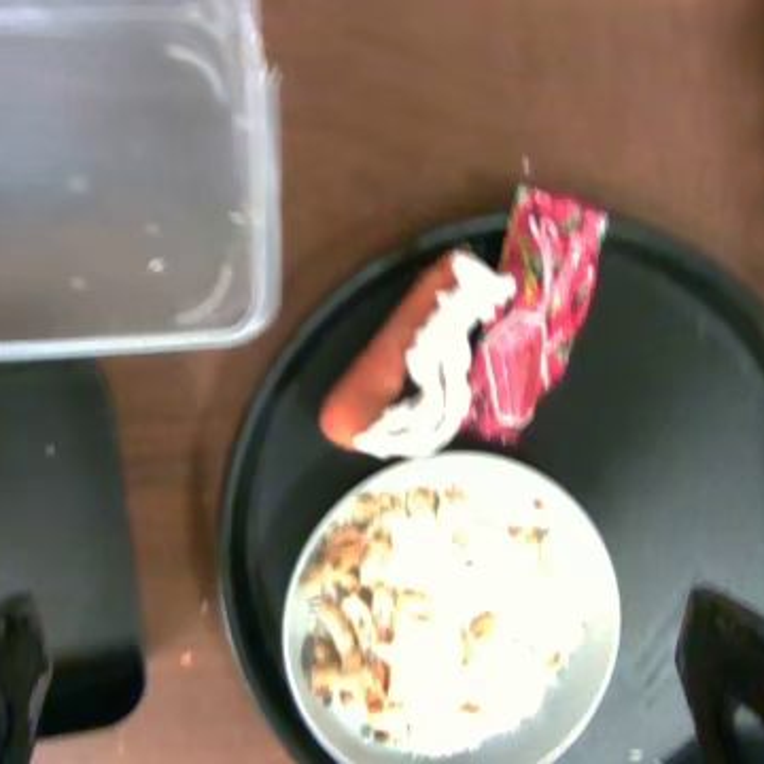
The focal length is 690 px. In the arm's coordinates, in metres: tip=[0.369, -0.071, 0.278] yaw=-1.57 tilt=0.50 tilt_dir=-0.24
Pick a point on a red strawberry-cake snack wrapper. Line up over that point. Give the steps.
Red strawberry-cake snack wrapper: at (552, 242)
Where the gripper would land: (300, 457)
Error right in the picture ~ 0.134 m
Error up in the picture ~ 0.118 m
Picture right, in the arm's axes = (cos(yaw), sin(yaw)) = (cos(-1.57), sin(-1.57)) = (0.001, -1.000)
Picture up, in the arm's axes = (-sin(yaw), cos(yaw)) = (1.000, 0.001)
Move = error right * picture right + error up * picture up = 0.134 * (0.001, -1.000) + 0.118 * (1.000, 0.001) = (0.118, -0.134) m
Target = tip + move = (0.369, -0.071) + (0.118, -0.134) = (0.487, -0.205) m
Length of the move = sqrt(0.118**2 + (-0.134)**2) = 0.179 m
Lined up before moving (within 0.02 m)? 0.179 >= 0.02, so no
